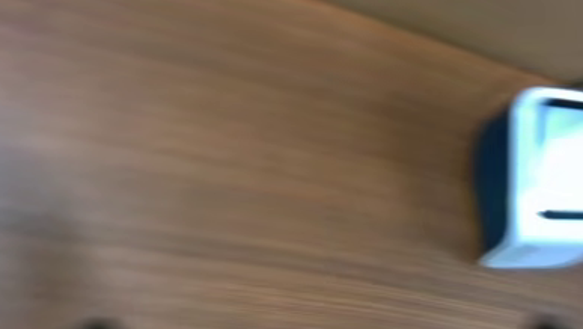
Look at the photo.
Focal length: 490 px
Compare the spot at pixel x=70, y=279 with the spot at pixel x=363, y=222: which one is closer to the camera? The spot at pixel x=70, y=279
Give me the depth of the spot at pixel x=280, y=206. (in millimeters) No need to be exact. 351 millimetres
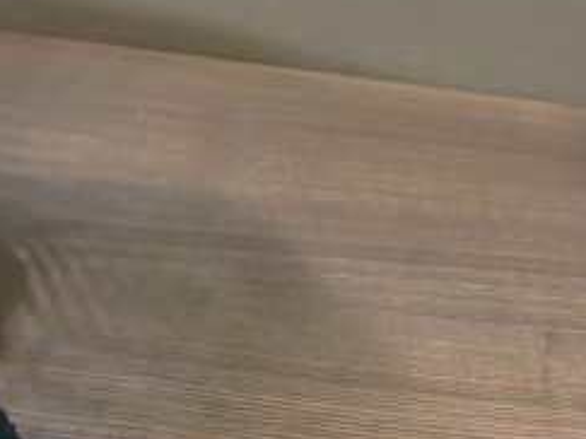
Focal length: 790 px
Compare the spot at pixel x=244, y=387 with the spot at pixel x=49, y=206: which one is closer to the camera? The spot at pixel x=244, y=387
Give me the depth of the spot at pixel x=213, y=425. (in millimeters) No need to be exact. 322 millimetres
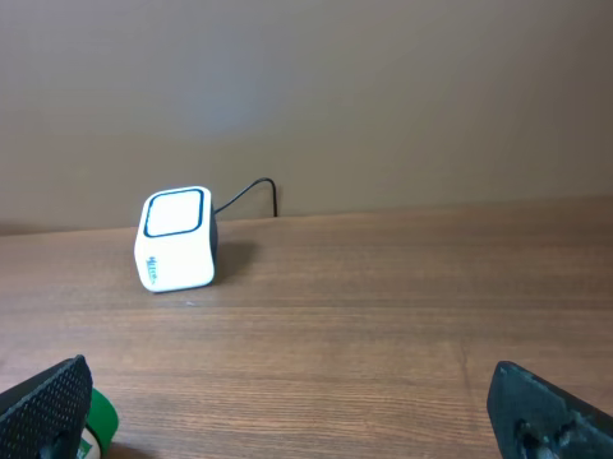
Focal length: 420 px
Compare the spot at pixel x=67, y=247 with the spot at pixel x=582, y=105: which one is closer to the camera? The spot at pixel x=582, y=105
Give me the depth of the spot at pixel x=558, y=240. (in millimeters) No need to be exact. 487 millimetres
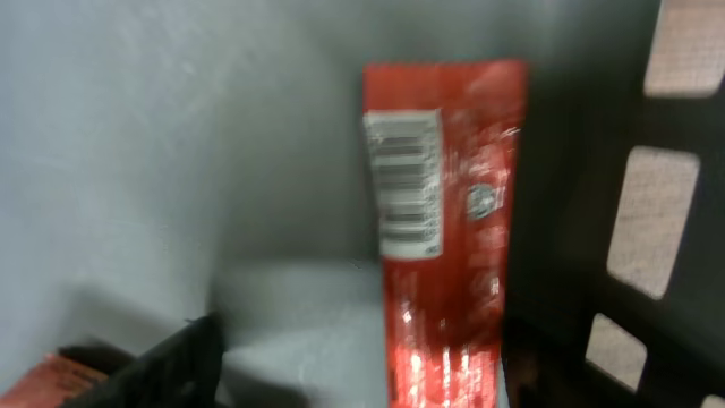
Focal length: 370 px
Compare the spot at pixel x=113, y=311 with the spot at pixel x=383, y=100: which one is closer to the camera? The spot at pixel x=383, y=100
Give me the depth of the spot at pixel x=411, y=218. (in millimeters) No need to be exact. 78 millimetres
